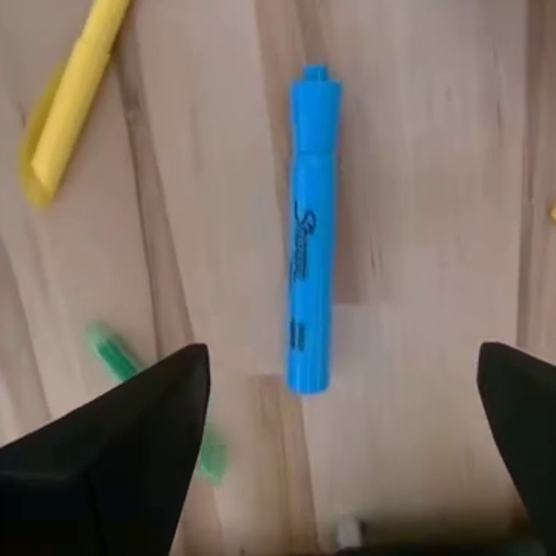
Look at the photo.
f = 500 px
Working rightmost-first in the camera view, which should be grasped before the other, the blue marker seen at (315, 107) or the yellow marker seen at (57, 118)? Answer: The blue marker
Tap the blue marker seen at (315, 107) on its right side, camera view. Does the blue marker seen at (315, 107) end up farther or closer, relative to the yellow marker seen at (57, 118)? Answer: Closer
